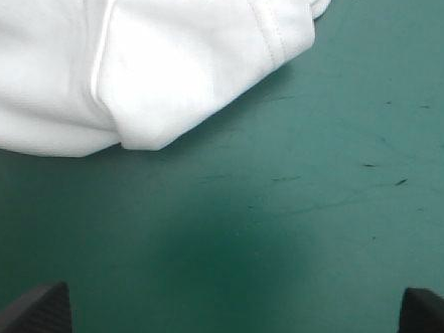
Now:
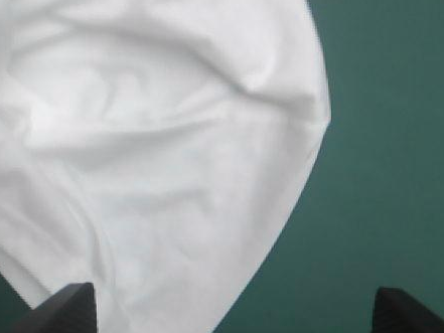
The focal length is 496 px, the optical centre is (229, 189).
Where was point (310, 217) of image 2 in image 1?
out of view
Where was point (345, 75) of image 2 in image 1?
out of view
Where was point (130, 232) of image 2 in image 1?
out of view
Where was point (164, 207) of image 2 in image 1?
out of view
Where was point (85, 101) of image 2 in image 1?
out of view
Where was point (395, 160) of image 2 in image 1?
out of view
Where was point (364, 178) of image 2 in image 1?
out of view
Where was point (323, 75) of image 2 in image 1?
out of view
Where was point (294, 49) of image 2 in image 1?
out of view
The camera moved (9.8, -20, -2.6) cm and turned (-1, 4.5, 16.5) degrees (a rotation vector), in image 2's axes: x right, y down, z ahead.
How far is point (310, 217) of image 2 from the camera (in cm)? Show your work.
Same point in image 1: out of view, so can't triangulate
Depth by eye ≈ 30.4 cm
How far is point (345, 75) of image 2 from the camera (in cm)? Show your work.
Same point in image 1: out of view, so can't triangulate
Depth by eye ≈ 30.9 cm
